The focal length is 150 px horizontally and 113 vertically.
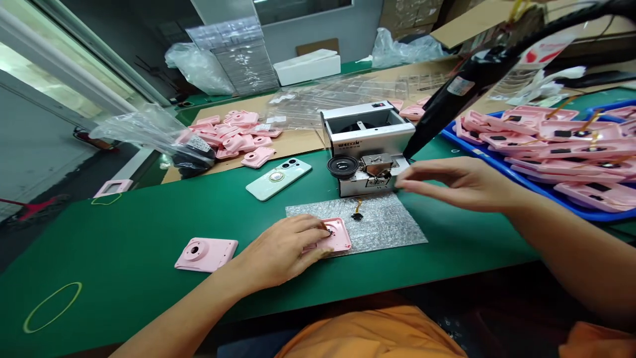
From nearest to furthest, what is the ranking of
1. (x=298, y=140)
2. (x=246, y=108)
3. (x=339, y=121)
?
(x=339, y=121)
(x=298, y=140)
(x=246, y=108)

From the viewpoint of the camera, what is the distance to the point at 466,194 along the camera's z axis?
0.543 ft

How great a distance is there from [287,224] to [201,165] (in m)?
0.38

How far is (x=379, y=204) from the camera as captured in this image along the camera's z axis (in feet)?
0.98

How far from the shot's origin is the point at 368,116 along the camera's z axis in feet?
0.92

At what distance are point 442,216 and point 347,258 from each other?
0.21 metres

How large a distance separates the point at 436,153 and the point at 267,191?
464 mm

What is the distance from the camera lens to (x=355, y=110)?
280 mm

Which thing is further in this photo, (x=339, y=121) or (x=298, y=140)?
(x=298, y=140)

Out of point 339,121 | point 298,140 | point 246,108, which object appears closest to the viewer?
point 339,121

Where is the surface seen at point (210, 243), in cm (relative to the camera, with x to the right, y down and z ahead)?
(-18.8, 15.1, 28.4)

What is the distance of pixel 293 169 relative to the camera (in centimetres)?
38.8

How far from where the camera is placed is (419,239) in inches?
9.74

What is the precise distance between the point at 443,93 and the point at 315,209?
28.5 centimetres

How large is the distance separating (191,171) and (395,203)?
54.3cm

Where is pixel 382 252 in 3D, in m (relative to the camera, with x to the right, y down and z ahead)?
(0.113, 0.151, 0.248)

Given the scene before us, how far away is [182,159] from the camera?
1.377 ft

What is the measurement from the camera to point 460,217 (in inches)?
11.04

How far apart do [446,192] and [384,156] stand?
0.361 feet

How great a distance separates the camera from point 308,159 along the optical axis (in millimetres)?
417

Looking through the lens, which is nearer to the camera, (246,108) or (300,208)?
(300,208)

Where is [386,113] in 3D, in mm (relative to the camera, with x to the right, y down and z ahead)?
(135, -163, 280)

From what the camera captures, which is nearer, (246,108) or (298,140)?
(298,140)
